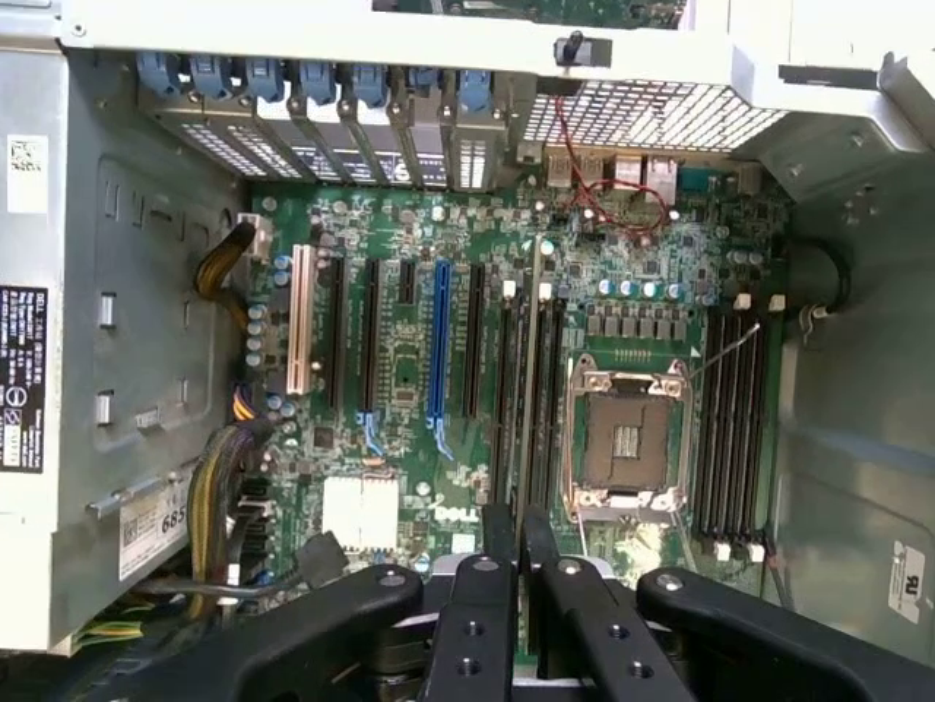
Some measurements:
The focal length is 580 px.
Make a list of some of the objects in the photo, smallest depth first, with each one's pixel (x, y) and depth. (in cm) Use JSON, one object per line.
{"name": "yellow black cable bundle", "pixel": [214, 490], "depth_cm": 26.2}
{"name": "yellow black cable bundle", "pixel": [215, 266], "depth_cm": 27.1}
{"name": "black RAM slot", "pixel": [338, 271], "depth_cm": 33.1}
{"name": "black RAM slot", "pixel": [408, 268], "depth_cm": 33.2}
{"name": "black RAM slot", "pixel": [476, 285], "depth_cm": 33.4}
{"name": "black RAM slot", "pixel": [368, 373], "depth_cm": 33.4}
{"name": "blue expansion slot", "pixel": [436, 411], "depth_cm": 33.7}
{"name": "black RAM slot", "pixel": [558, 310], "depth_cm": 33.7}
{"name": "black RAM slot", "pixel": [726, 378], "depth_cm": 34.2}
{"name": "green motherboard", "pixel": [406, 338], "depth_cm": 34.2}
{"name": "black RAM slot", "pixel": [758, 366], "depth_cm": 34.2}
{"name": "black RAM slot", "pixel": [500, 449], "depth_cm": 34.4}
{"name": "black RAM slot", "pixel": [536, 471], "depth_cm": 34.5}
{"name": "black RAM slot", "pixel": [744, 411], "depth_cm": 34.6}
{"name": "black RAM slot", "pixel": [732, 430], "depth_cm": 34.7}
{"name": "black RAM slot", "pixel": [704, 477], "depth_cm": 34.7}

